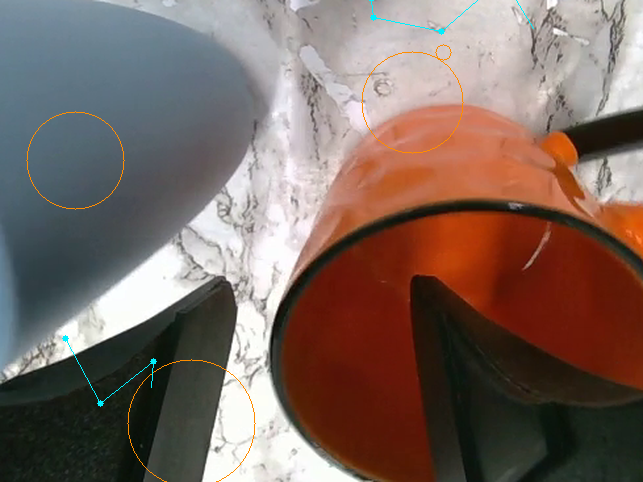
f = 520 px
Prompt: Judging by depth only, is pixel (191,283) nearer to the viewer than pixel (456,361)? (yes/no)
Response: no

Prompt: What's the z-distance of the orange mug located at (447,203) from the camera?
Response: 3.7 in

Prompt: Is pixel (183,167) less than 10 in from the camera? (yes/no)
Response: yes

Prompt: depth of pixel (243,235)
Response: 8.2 in

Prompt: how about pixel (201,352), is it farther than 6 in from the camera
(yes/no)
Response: no

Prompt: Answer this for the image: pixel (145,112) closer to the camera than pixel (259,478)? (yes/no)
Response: yes

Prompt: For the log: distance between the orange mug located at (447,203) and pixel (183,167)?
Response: 2.7 in

